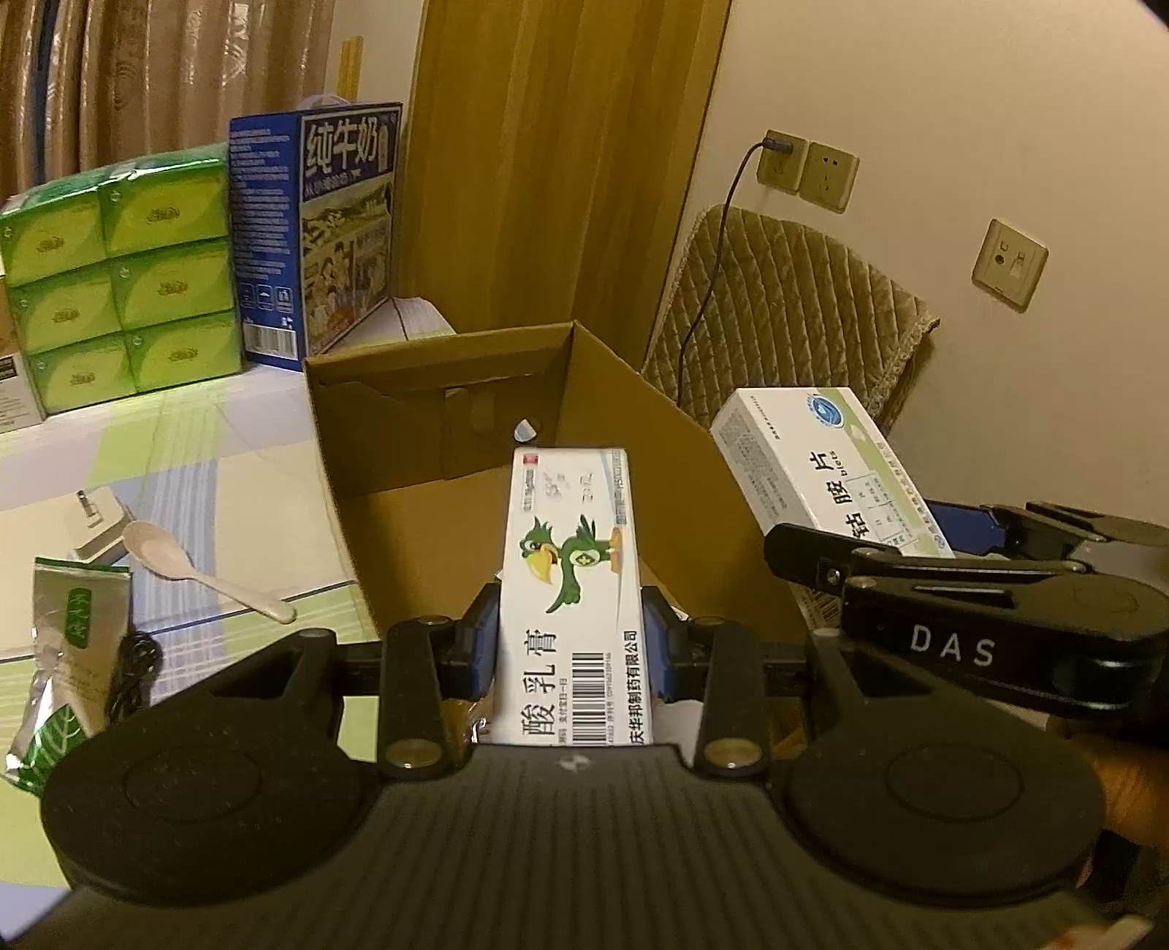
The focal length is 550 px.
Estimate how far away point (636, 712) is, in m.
0.120
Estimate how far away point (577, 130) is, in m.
0.697
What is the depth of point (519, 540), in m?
0.155
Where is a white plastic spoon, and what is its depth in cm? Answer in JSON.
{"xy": [144, 539], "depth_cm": 31.0}
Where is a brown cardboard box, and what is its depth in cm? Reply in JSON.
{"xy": [416, 424], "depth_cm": 40.1}
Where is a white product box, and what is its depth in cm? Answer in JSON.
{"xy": [570, 664], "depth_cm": 12.9}
